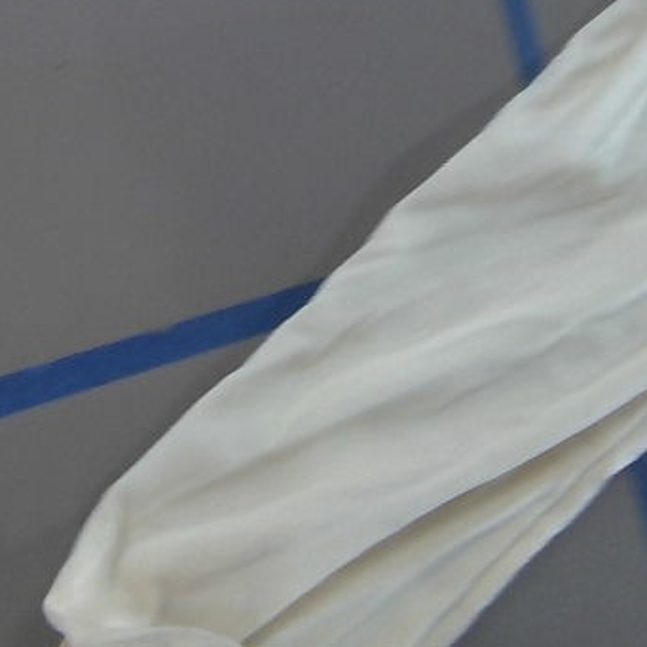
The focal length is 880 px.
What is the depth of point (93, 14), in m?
0.24
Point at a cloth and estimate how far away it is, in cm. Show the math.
Location: (543, 306)
Opposite edges: (393, 210), (636, 457)
Apparent size = √((636 - 393)² + (457 - 210)²) = 346 px
True size ≈ 10.5 cm
Distance from the camera = focal length · true size / apparent size = 880 · 10.5 / 346 = 26.7 cm
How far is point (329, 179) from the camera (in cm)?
25.2
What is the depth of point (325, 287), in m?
0.24
